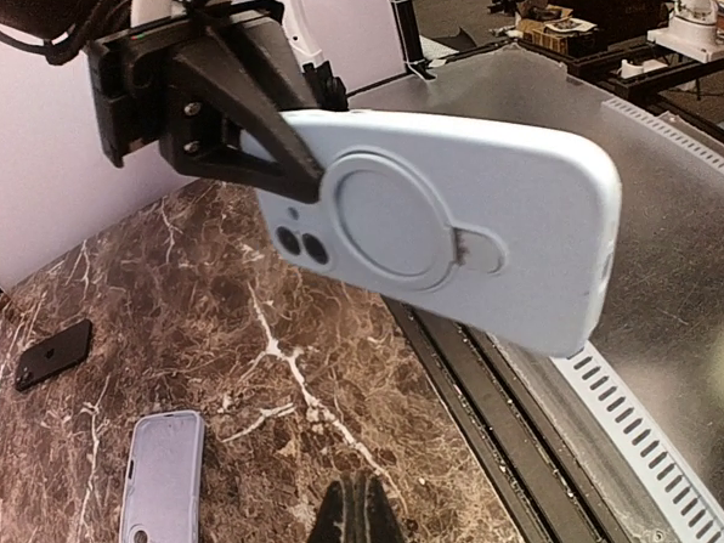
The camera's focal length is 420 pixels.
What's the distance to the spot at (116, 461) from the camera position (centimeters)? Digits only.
32.1
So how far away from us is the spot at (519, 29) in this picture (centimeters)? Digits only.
289.9
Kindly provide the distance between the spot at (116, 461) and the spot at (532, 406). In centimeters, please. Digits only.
37.2
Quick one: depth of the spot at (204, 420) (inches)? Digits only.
13.2
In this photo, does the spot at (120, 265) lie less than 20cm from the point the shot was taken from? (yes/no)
No.
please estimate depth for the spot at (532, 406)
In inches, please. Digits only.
11.0
